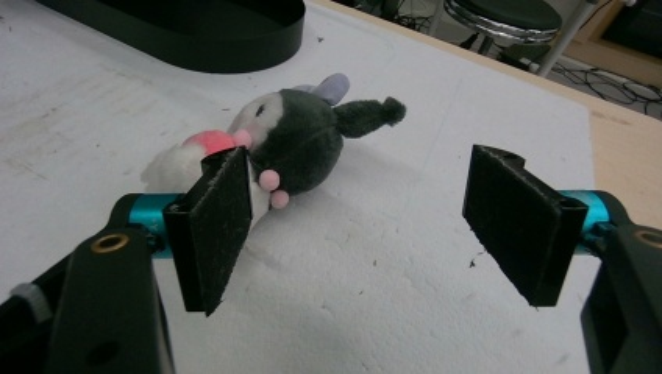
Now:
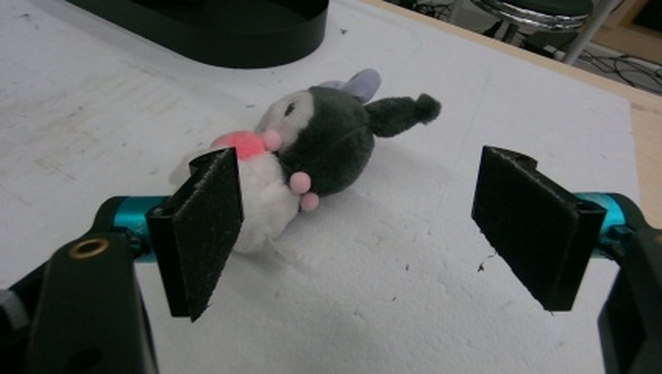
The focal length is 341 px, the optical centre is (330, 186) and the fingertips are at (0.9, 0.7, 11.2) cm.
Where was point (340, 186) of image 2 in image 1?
[309, 184]
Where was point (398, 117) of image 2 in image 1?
[365, 119]
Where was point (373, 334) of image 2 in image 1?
[340, 326]
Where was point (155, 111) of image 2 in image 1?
[130, 113]
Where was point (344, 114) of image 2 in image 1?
[312, 115]
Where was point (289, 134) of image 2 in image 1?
[259, 134]
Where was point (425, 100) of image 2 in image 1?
[390, 103]
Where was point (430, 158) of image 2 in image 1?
[399, 159]
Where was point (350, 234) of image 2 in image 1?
[320, 231]
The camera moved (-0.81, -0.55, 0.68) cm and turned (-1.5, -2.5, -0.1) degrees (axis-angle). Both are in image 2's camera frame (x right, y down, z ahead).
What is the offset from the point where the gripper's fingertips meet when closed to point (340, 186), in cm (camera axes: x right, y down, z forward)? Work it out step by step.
Same point in image 1: (309, 184)
Lens distortion: small
With the camera's turn undone = (309, 184) rotated by (1.5, 2.5, 0.1) degrees = (324, 175)
Disparity in x = 324 - 340 = -16 px
Pixels from centre = 324 - 330 = -6 px
Depth = (focal length × move right - pixels from centre × move ahead) / disparity = (341 × (-0.81) - (-6) × 0.68) / (-16) = (-276.21 - (-4.08)) / (-16) = -272.13 / (-16) = 17.0 cm
Right of the camera = (x - centre x) × depth / focal length = (340 - 330) × 17.0 / 341 = 0.5 cm
Down from the camera = (y - centre y) × depth / focal length = (186 - 186) × 17.0 / 341 = 0.0 cm
From the fingertips = (right, down, depth) - fingertips = (0.5, 0.0, 17.0) - (0.9, 0.7, 11.2) = (-0.4, -0.7, 5.8) cm
Between the fingers? no
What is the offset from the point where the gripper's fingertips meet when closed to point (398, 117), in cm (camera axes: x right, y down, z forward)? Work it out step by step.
Same point in image 1: (365, 119)
Lens distortion: small
With the camera's turn undone = (365, 119) rotated by (1.5, 2.5, 0.1) degrees = (380, 109)
Disparity in x = 380 - 398 = -18 px
Pixels from centre = 380 - 330 = 50 px
Depth = (focal length × move right - pixels from centre × move ahead) / disparity = (341 × (-0.81) - 50 × 0.68) / (-18) = (-276.21 - 34) / (-18) = -310.21 / (-18) = 17.2 cm
Right of the camera = (x - centre x) × depth / focal length = (398 - 330) × 17.2 / 341 = 3.4 cm
Down from the camera = (y - centre y) × depth / focal length = (117 - 186) × 17.2 / 341 = -3.5 cm
From the fingertips = (right, down, depth) - fingertips = (3.4, -3.5, 17.2) - (0.9, 0.7, 11.2) = (2.5, -4.2, 6.0) cm
Between the fingers? no
